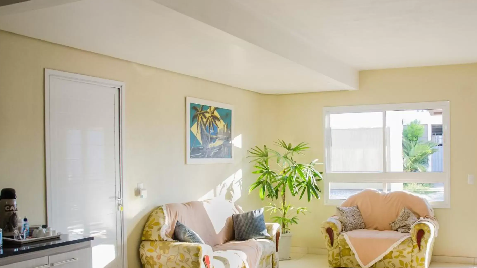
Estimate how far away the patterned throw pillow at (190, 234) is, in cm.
490.6
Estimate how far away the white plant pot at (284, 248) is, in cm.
667.2
